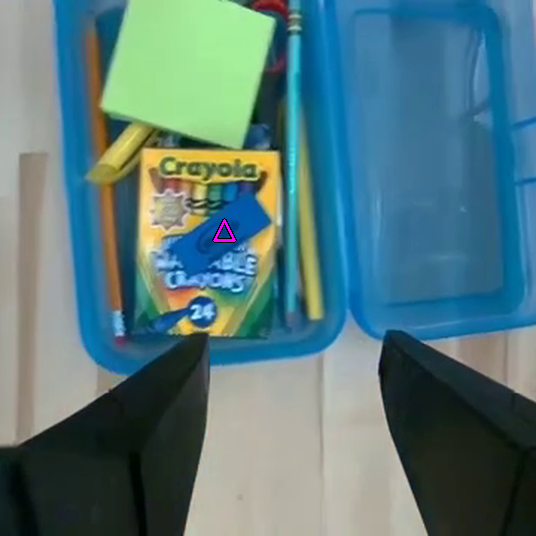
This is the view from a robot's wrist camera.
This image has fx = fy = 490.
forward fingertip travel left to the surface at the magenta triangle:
5.6 inches
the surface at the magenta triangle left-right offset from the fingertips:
left 1.0 inches
